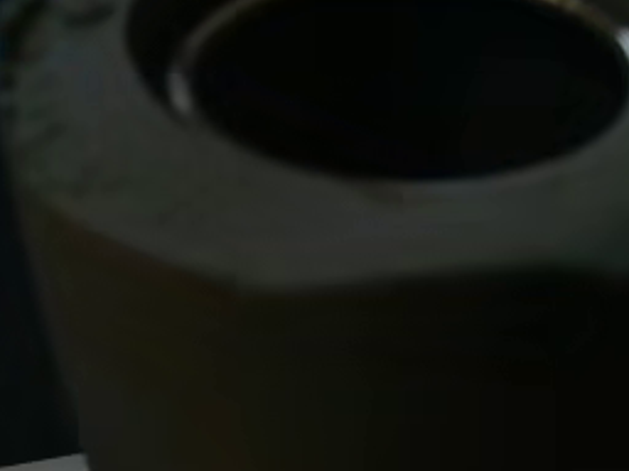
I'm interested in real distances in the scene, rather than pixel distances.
Measure how far the spot at column 517, row 207 and the spot at column 151, row 432 are from each other.
2 cm
Not the pixel distance, the real one: how far is the spot at column 445, row 342 from the spot at column 210, row 219?
1 cm
What is the distance between the camera and the spot at column 151, row 432?
1: 5 cm 2: 2 cm
1
Would the spot at column 355, row 234 be more than 1.8 cm from the camera in this shot?
1: No 2: Yes
2
Camera-to-spot at column 517, row 207 range?
1: 1 cm 2: 4 cm 3: 2 cm
2
